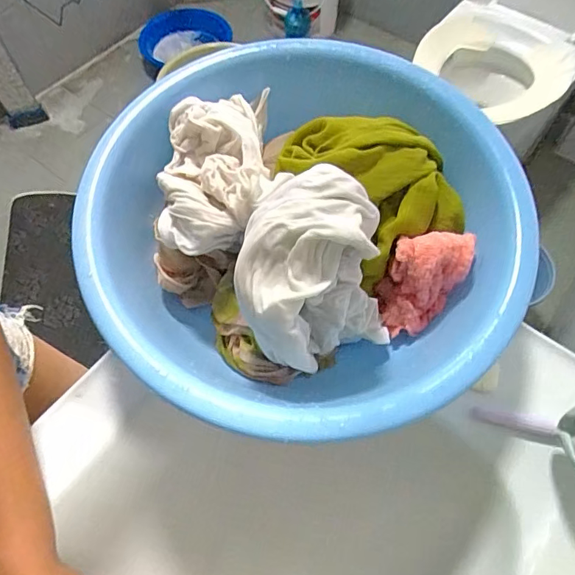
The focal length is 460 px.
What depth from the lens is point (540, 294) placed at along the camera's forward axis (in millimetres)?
980

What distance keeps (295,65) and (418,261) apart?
0.707ft

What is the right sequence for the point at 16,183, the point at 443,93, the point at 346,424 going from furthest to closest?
the point at 16,183
the point at 443,93
the point at 346,424

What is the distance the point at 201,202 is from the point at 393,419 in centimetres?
20.7

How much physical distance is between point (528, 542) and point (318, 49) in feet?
1.435

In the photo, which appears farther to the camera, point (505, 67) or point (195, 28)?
point (195, 28)

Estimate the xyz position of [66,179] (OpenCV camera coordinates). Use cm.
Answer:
(-73.2, -35.8, 151.4)

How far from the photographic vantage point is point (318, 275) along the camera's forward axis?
29.4cm

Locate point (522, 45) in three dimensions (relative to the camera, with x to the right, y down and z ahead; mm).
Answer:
(514, -530, 999)

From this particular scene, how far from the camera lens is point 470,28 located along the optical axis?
1041 mm

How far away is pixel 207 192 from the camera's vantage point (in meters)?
0.358

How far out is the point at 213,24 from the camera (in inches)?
57.89

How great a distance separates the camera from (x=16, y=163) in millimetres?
1465

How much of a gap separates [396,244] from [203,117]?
0.590ft

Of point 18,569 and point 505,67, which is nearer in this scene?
point 18,569

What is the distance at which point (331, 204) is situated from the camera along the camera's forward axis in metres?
0.292

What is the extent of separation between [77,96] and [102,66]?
0.426 feet

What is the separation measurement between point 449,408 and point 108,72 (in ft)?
5.291

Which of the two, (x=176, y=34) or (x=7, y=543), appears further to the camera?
(x=176, y=34)

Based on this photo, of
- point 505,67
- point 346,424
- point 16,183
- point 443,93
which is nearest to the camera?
point 346,424

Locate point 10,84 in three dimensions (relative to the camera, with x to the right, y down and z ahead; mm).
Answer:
(-843, -616, 1388)

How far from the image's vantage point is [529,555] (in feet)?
1.124

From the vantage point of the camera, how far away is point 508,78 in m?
1.068
